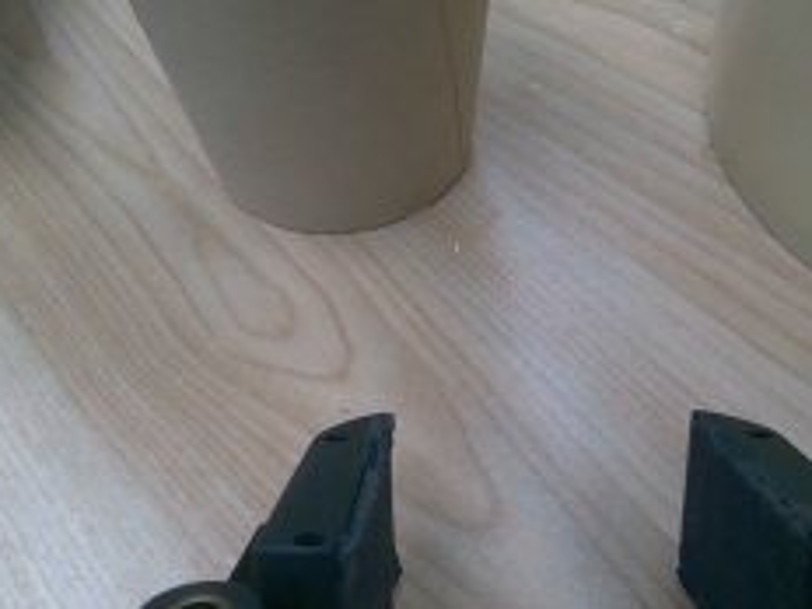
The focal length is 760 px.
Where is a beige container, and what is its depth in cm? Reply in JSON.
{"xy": [323, 85], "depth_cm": 11.6}
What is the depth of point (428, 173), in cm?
14.1
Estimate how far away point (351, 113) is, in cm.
12.2
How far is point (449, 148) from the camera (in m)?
0.142
